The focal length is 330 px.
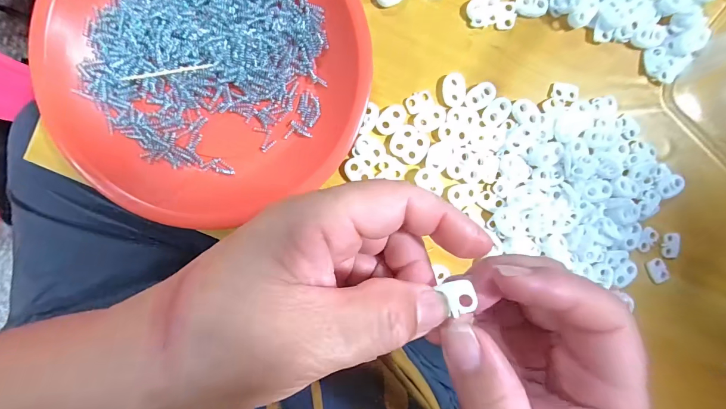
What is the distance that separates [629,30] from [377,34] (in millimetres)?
178

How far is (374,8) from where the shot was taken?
0.228 m

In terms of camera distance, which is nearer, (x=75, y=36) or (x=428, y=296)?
(x=428, y=296)

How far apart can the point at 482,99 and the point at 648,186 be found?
13.8cm

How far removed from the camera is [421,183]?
23.3cm

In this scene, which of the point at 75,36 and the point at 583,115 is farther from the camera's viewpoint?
the point at 583,115

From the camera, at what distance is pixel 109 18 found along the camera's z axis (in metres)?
0.209

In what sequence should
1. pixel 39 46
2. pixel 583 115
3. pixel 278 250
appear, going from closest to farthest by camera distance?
pixel 278 250
pixel 39 46
pixel 583 115

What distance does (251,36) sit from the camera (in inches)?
8.45

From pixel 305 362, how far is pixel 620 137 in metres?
0.264

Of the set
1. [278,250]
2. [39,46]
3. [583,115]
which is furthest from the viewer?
[583,115]

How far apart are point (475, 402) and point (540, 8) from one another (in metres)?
0.250

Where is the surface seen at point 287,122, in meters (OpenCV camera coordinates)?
(-0.052, -0.056, 0.227)

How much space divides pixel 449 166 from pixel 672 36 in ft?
0.616

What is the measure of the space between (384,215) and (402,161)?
4.83 inches

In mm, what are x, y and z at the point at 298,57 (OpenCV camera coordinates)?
(-42, -97, 222)

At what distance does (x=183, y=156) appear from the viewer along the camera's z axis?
0.734ft

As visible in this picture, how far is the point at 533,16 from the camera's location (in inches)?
9.24

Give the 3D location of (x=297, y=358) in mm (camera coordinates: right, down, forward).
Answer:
(-19, 45, 98)

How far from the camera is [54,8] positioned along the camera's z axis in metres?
0.196

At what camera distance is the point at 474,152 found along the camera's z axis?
0.765 feet

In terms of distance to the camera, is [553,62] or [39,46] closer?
[39,46]

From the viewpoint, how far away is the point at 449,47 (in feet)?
0.769
